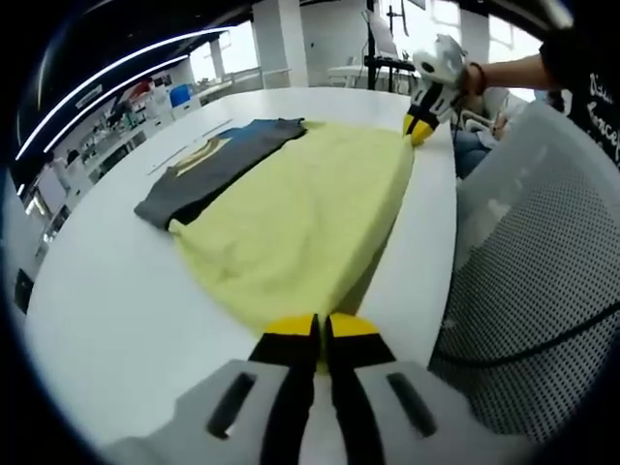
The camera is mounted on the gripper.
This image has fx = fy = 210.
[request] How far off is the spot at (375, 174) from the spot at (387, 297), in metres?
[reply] 0.152 m
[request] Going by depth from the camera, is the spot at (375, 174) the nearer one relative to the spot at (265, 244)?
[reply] no
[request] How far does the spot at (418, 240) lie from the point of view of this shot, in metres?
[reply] 0.173 m
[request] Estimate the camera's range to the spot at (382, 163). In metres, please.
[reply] 0.254 m
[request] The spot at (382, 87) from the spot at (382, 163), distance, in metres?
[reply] 1.960 m
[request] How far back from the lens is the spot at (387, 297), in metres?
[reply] 0.142 m
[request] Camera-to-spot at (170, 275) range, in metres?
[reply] 0.168 m
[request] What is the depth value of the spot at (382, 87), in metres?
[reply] 1.606 m
